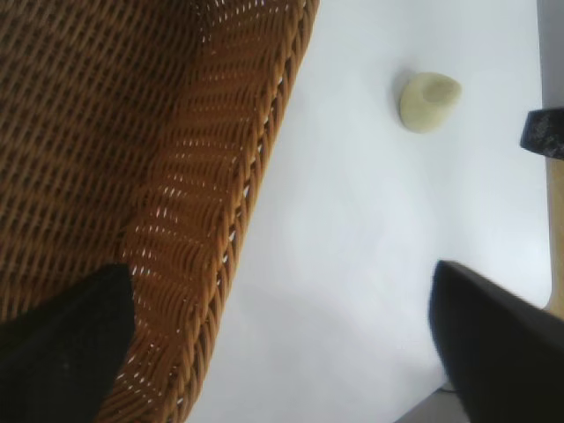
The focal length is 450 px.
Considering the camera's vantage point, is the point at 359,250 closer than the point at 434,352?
Yes

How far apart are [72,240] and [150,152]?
67mm

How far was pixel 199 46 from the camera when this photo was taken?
0.298 meters

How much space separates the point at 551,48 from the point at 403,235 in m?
0.404

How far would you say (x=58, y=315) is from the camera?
0.292ft

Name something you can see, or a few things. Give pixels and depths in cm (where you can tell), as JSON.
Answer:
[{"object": "basket", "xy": [203, 221]}, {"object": "pastry", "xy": [427, 100], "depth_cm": 42.5}]

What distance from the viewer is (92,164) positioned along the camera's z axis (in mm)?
259

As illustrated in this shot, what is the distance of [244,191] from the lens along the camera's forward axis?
21.8cm

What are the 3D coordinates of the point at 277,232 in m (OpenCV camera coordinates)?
(-0.009, 0.027, 0.371)

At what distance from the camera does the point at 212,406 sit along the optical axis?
1.115ft

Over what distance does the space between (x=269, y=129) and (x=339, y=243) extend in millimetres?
216

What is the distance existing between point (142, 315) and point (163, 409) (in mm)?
58

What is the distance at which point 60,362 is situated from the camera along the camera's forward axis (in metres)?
0.086

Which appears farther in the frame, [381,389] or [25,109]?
[381,389]

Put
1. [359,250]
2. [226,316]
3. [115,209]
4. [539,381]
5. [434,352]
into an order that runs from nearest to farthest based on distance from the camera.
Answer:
[539,381]
[115,209]
[226,316]
[359,250]
[434,352]

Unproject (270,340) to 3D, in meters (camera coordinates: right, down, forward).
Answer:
(-0.014, 0.115, 0.371)

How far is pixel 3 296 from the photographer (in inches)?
9.29

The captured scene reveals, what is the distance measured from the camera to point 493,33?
568 millimetres
